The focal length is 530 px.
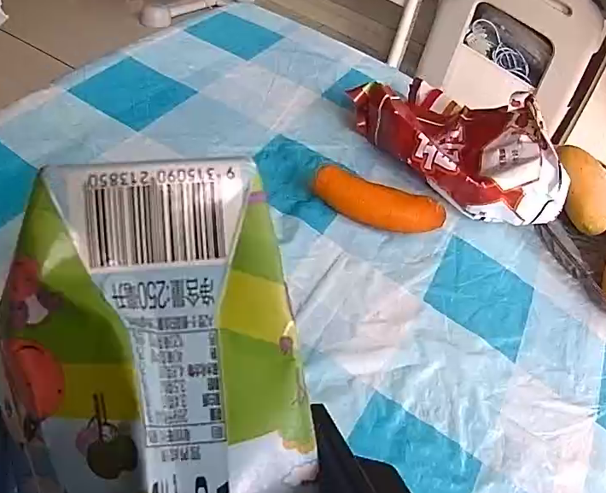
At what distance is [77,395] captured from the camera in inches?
3.15

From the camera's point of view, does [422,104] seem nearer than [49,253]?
No

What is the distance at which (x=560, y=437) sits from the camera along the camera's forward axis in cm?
20.8

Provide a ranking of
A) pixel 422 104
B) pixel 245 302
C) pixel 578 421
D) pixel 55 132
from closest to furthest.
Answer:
1. pixel 245 302
2. pixel 578 421
3. pixel 55 132
4. pixel 422 104

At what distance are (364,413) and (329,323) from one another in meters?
0.041

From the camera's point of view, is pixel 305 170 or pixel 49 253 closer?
pixel 49 253

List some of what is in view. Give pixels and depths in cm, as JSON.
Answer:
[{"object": "milk carton", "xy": [160, 440], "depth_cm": 8.2}]

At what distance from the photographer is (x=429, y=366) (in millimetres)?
212

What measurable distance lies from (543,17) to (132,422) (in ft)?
3.834

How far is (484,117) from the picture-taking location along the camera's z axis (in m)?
0.290

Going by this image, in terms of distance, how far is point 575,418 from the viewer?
0.217 meters

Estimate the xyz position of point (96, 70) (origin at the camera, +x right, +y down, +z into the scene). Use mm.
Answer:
(-120, -110, 289)

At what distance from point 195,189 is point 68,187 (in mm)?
24

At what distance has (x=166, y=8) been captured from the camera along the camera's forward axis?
1290 millimetres

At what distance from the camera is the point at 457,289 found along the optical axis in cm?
24.9

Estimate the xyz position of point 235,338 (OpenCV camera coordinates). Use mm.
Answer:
(-12, 17, 94)

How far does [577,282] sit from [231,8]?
0.319 m

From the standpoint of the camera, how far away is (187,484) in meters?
0.081
